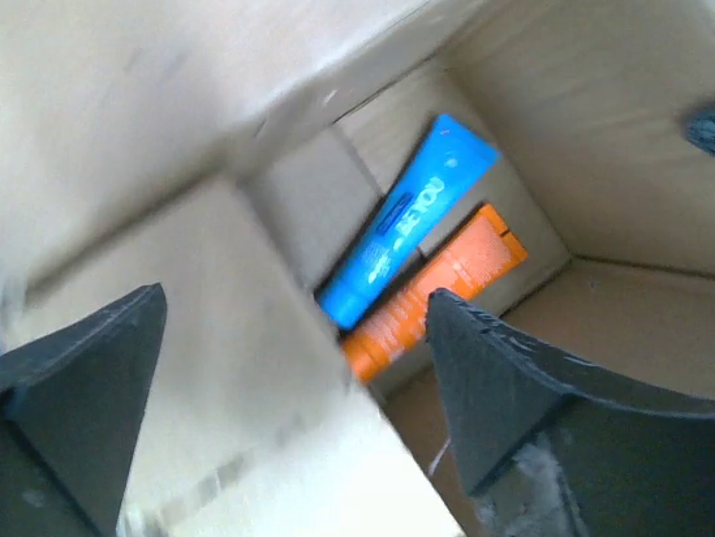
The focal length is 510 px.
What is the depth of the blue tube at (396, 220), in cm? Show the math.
Actual size ≈ 14.9 cm
Opposite edges: (321, 308), (471, 133)
Size in the image = √((471 − 321)² + (308 − 133)²) = 230 px
Depth = focal length × actual size ÷ size in the image = 510 × 14.9 ÷ 230 = 33.0 cm
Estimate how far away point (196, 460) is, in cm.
16.8
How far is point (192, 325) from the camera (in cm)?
16.7
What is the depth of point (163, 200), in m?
0.166
